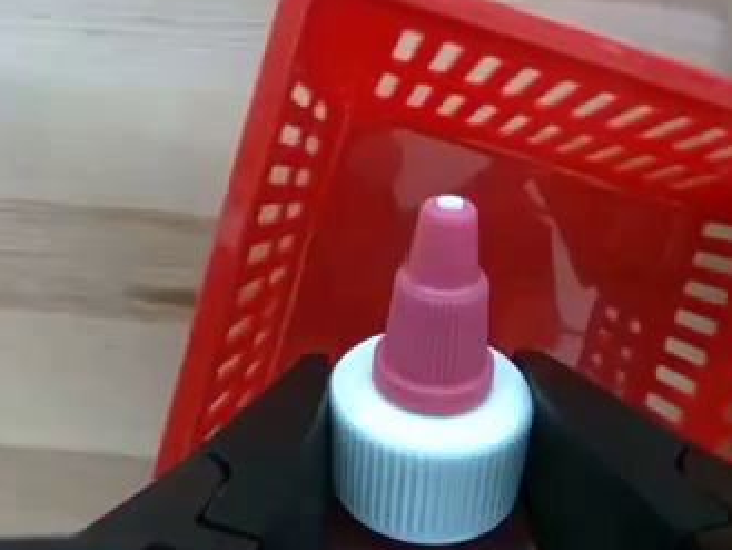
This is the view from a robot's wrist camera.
The red nozzle is approximately 1.2 centimetres in width.
The estimate for the length of the red nozzle is 2.7 centimetres.
The camera's distance to the white cap comes out to 8.8 centimetres.
